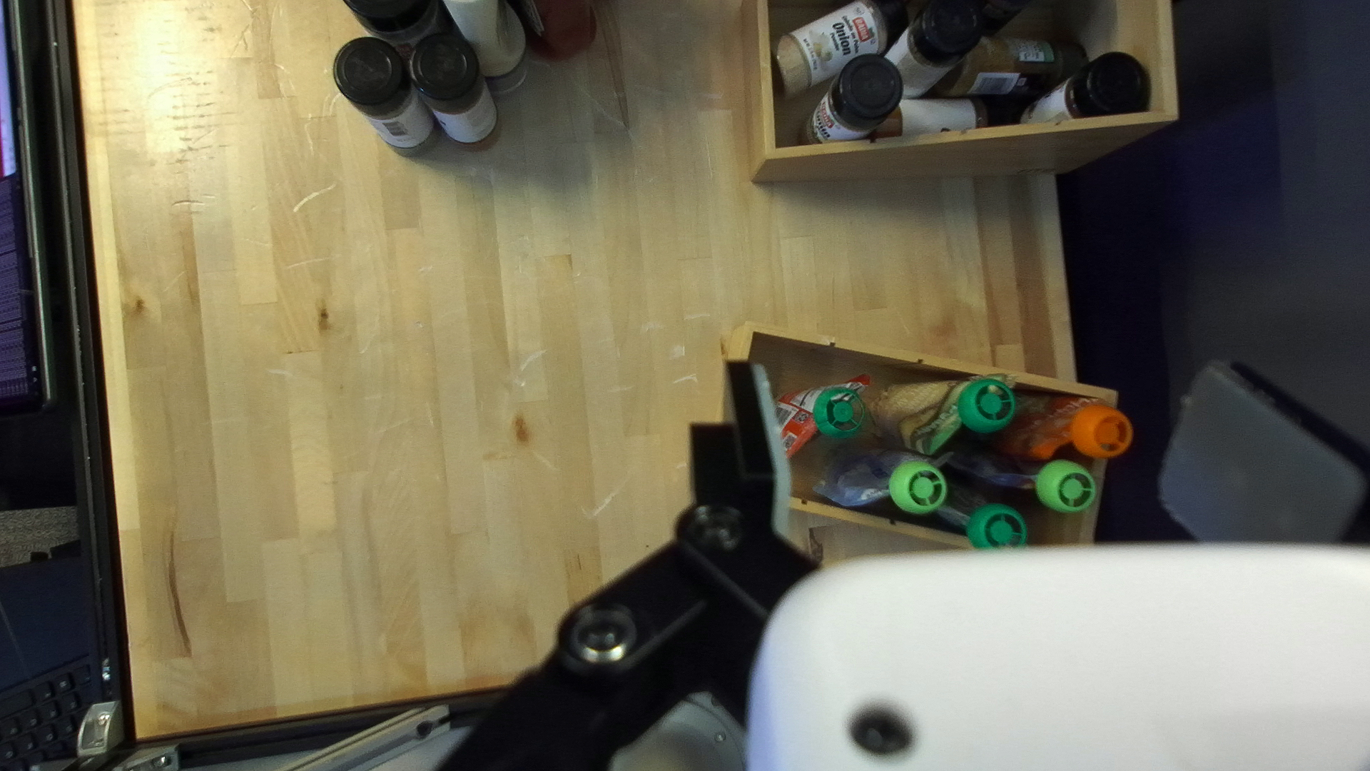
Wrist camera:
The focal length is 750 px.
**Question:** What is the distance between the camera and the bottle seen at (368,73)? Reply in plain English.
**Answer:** The bottle seen at (368,73) lies at roughly 47.9 centimeters from the camera.

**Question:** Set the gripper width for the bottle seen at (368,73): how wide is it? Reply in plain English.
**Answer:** The bottle seen at (368,73) is approximately 3.7 centimeters in width.

